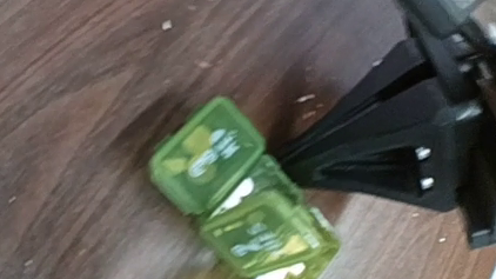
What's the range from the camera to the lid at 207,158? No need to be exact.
Approx. 6in.
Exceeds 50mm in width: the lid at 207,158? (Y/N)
N.
